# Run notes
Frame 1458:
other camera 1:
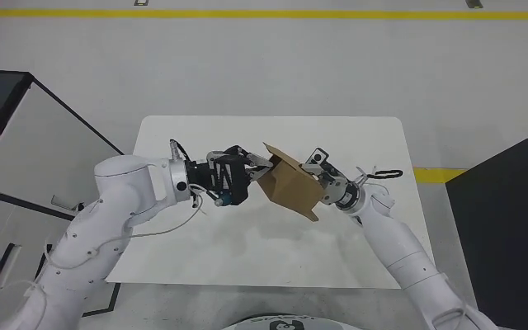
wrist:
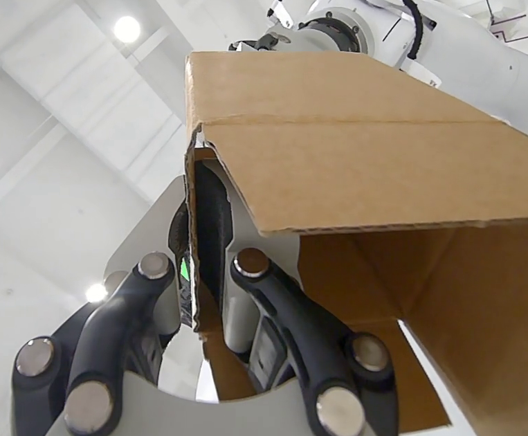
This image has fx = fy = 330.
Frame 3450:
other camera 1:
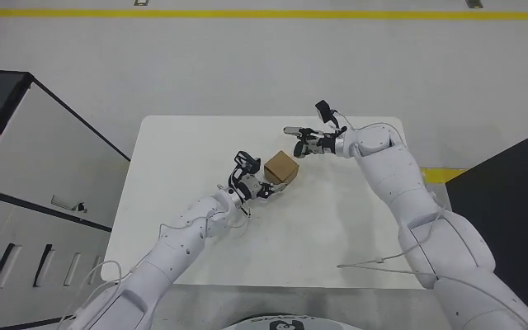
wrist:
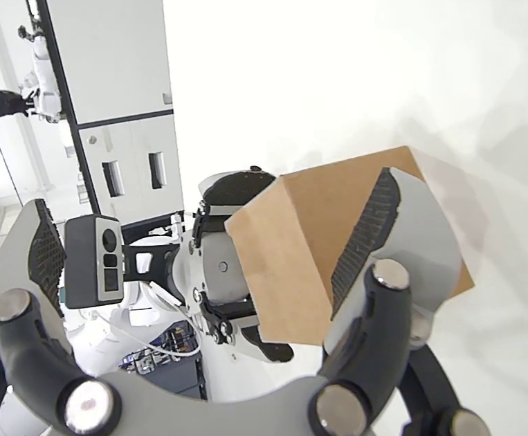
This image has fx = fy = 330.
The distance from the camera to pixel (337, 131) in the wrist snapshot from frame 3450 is twenty-three centimetres.
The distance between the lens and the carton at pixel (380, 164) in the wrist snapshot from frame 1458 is ten centimetres.
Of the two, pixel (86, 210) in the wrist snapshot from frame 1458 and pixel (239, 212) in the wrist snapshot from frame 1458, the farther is pixel (86, 210) in the wrist snapshot from frame 1458.
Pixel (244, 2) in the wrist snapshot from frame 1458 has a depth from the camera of four hundred seventy-five centimetres.
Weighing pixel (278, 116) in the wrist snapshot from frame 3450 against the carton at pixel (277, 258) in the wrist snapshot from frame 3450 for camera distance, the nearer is the carton at pixel (277, 258) in the wrist snapshot from frame 3450.
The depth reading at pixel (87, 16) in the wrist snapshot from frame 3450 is sixty-five centimetres.
